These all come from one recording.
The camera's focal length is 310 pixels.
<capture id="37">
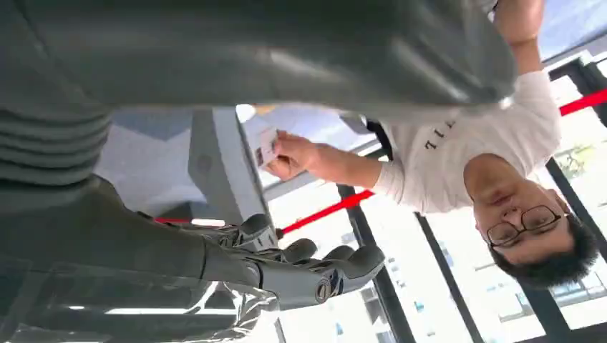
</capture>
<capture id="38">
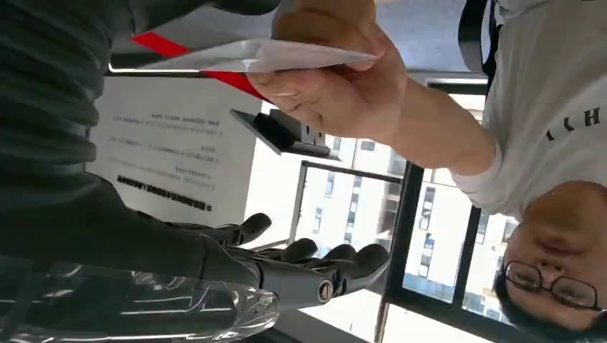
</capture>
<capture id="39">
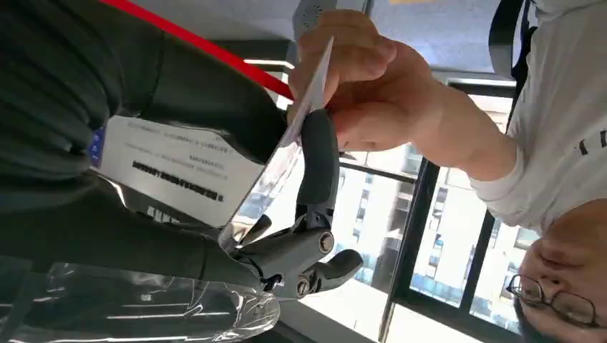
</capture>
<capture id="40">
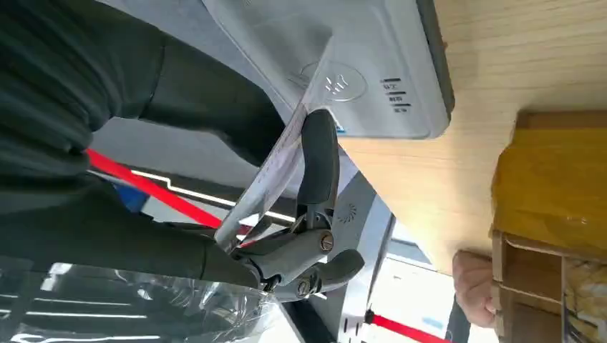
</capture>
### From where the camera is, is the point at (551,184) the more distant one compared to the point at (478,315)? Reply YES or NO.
NO

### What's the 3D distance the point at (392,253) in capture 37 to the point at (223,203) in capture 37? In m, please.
2.64 m

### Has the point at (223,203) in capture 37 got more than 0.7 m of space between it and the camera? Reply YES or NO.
YES

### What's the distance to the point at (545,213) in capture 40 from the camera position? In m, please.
0.13 m

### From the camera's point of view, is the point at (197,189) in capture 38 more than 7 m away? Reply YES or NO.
NO

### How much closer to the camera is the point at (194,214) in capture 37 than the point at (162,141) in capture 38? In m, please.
0.65 m

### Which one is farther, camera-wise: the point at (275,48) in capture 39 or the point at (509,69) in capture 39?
The point at (275,48) in capture 39

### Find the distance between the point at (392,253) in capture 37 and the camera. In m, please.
3.43 m

